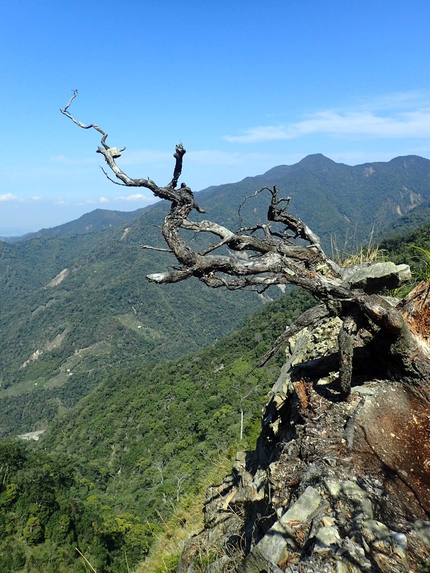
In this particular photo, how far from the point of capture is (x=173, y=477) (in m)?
38.9

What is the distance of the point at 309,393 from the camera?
16.8 feet

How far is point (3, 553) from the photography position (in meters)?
25.0

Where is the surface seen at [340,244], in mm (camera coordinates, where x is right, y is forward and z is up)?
(3549, 10000, 1199)

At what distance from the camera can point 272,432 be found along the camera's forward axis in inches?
230

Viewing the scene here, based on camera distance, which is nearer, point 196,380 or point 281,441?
point 281,441

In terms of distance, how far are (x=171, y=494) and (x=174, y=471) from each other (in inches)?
331

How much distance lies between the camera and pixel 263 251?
5.14m

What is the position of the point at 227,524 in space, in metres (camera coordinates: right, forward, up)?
(0.17, 5.00, -3.37)

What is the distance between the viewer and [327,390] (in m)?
5.07

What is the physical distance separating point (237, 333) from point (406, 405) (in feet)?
237

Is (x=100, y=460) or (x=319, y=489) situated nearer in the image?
(x=319, y=489)

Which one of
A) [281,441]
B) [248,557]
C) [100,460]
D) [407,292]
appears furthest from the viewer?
[100,460]

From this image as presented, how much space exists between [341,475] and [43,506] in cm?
3590

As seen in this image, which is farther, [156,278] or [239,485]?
[239,485]

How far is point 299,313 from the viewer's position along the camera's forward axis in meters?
52.8

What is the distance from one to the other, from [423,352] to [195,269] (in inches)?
124

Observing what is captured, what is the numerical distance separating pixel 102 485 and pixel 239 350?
3209 cm

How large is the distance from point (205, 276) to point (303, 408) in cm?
230

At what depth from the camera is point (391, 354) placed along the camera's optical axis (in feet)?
15.2

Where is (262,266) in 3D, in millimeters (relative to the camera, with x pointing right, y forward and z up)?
(633, 4715, 273)

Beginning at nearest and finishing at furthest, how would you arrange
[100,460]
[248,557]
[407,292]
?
1. [248,557]
2. [407,292]
3. [100,460]

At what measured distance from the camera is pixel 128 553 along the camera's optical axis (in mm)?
28375
